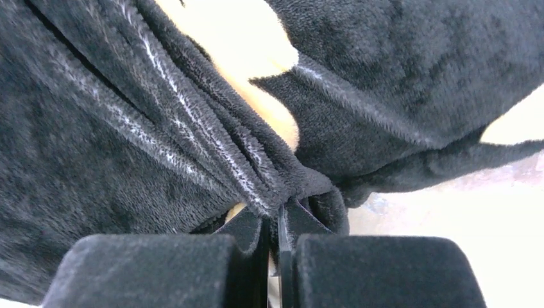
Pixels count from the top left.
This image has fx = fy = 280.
Question: The pillowcase at (160, 128) is to the right of the end effector, true? Reply YES or NO.
Answer: NO

